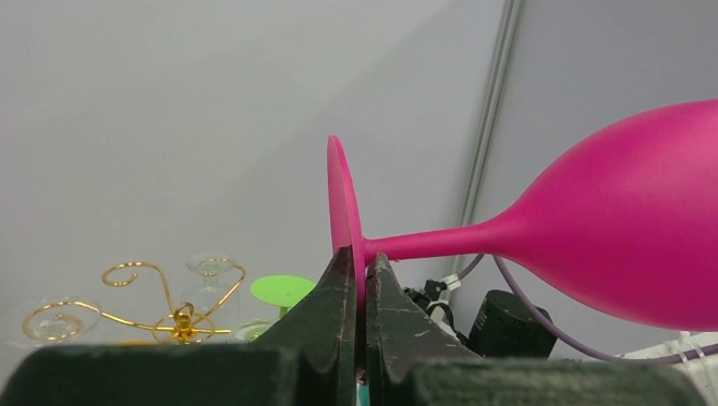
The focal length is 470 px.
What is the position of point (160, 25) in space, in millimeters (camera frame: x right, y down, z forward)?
(-287, -257, 678)

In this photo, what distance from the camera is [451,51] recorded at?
100.5cm

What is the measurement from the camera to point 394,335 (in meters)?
0.082

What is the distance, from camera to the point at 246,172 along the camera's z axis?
0.830 meters

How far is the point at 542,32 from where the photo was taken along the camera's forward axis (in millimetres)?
997

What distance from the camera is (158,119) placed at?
0.719m

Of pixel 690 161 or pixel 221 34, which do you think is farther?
pixel 221 34

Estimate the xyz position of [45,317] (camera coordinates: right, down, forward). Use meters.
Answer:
(-0.480, 0.175, 0.714)

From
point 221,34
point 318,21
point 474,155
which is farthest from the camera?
point 474,155

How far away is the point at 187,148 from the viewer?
758 mm

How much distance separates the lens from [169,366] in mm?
33

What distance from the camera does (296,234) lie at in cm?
93.4

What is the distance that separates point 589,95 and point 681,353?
63.5 cm

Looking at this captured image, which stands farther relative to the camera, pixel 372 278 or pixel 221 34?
pixel 221 34

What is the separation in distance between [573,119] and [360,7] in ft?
1.585

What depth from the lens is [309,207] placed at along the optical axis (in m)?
0.931

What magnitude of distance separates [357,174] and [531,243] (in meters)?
0.830

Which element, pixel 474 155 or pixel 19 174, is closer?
pixel 19 174

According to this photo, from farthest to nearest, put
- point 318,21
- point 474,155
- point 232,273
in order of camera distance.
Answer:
point 474,155 > point 318,21 > point 232,273

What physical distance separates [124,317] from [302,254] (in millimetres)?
338

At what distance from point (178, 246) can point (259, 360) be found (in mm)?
828

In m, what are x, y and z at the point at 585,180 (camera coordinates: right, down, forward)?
(0.069, -0.007, 0.143)

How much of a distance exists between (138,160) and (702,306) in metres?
0.738
